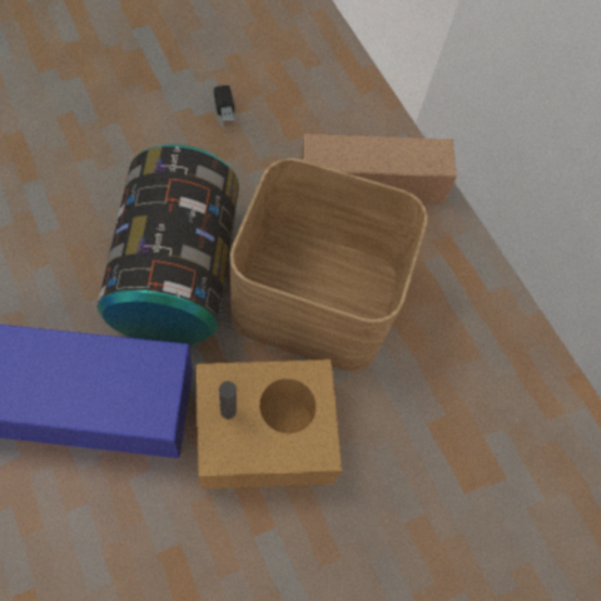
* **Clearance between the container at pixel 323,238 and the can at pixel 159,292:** 0.4 centimeters
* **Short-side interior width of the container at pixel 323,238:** 8.6 centimeters
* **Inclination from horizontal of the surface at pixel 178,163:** 1 degree
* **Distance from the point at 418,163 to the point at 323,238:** 8.1 centimeters
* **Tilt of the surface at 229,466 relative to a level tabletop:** 0 degrees
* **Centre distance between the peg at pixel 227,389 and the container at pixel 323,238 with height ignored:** 10.8 centimeters
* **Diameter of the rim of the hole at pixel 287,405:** 3.3 centimeters
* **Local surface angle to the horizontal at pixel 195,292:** 41 degrees
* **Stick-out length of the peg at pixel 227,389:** 4.1 centimeters
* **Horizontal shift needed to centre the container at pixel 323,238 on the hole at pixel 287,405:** 9.1 centimeters
